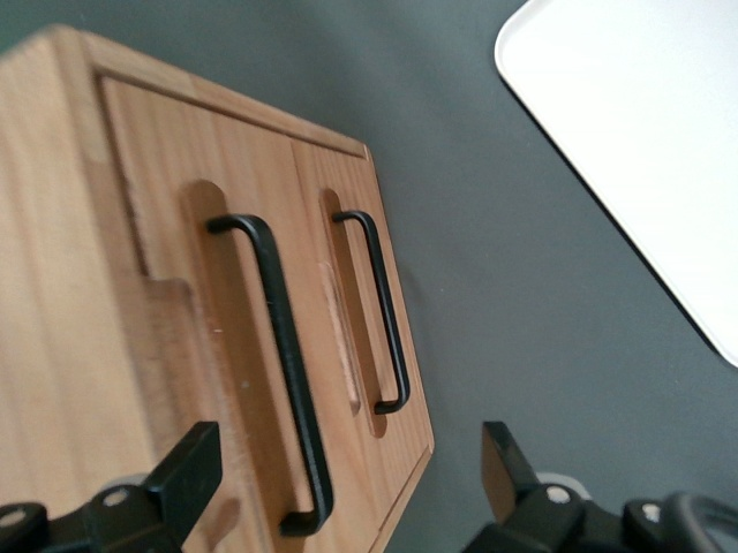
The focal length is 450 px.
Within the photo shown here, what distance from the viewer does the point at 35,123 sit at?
168mm

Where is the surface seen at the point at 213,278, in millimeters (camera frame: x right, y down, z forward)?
(-76, 0, 211)

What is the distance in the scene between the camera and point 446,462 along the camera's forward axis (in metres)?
0.49

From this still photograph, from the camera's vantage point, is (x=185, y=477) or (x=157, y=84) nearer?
(x=185, y=477)

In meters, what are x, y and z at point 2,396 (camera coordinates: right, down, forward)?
(-0.167, 0.054, 0.198)

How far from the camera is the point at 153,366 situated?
172 mm

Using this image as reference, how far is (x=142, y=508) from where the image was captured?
95mm

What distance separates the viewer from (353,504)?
0.998ft

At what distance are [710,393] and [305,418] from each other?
372 mm

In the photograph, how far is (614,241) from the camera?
1.303ft

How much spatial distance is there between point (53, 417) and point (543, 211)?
1.285 feet

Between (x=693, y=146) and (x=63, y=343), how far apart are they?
452mm

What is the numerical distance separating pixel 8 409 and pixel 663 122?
48.0 cm

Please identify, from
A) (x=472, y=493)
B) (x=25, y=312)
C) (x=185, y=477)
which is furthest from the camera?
(x=472, y=493)

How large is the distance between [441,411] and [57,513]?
0.36 m

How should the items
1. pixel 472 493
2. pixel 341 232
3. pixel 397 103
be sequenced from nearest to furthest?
pixel 341 232 < pixel 397 103 < pixel 472 493

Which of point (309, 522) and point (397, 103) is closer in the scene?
point (309, 522)

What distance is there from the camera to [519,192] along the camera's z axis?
16.57 inches

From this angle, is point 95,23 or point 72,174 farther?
point 95,23

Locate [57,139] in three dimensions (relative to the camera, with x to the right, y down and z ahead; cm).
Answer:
(-11.8, -5.1, 16.4)

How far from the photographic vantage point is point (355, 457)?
321mm

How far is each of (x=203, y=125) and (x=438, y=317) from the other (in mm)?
312

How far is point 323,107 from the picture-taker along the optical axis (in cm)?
47.9
